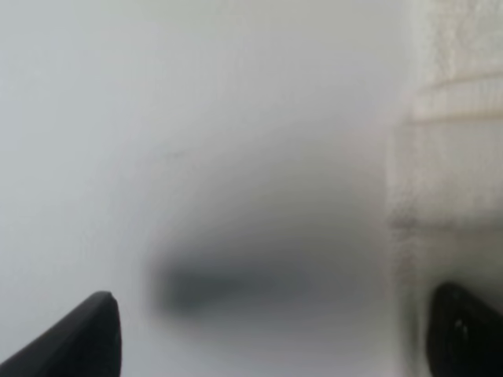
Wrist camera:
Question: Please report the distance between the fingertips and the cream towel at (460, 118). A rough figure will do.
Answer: 7cm

